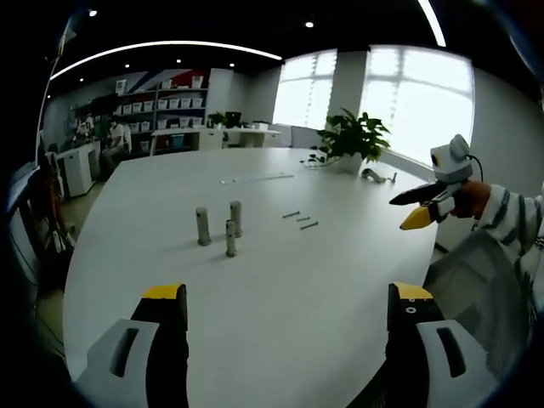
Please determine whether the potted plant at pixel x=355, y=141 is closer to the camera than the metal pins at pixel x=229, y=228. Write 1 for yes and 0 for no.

0

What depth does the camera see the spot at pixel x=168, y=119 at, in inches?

It's 143.9 in away.

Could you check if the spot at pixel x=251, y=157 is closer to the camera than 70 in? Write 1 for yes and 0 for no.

1

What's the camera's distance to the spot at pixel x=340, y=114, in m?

I'd estimate 2.587 m.

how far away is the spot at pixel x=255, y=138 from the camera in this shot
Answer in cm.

It's 337.2 cm away.

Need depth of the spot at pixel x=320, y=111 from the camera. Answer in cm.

300.9 cm, roughly.

